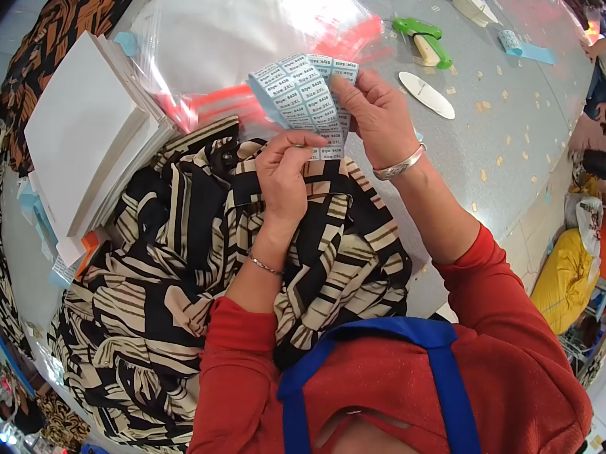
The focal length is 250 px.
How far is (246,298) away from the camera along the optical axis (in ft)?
0.95

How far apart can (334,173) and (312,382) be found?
0.809 ft

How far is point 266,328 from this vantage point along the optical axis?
0.29 meters

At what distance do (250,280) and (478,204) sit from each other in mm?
433

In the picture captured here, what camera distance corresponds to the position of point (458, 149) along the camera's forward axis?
1.203 feet

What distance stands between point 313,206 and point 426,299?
1.002 feet

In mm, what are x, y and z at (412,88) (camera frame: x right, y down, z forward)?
(185, -240, 342)

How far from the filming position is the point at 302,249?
30.1 centimetres

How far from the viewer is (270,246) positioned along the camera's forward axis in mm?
282

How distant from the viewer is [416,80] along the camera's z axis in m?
0.34

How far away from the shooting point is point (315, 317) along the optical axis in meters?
0.29

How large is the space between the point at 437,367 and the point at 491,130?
1.496 feet

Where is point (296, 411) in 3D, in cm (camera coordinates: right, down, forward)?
(-0.8, 17.8, 18.5)

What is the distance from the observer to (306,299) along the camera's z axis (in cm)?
29.4

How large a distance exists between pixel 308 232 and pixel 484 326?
228mm

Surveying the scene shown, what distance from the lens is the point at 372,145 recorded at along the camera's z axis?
0.727 feet

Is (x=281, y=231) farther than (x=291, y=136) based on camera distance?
Yes

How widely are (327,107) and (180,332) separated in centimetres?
32.9

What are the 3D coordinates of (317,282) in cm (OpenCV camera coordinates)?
(1.7, 6.8, 29.8)
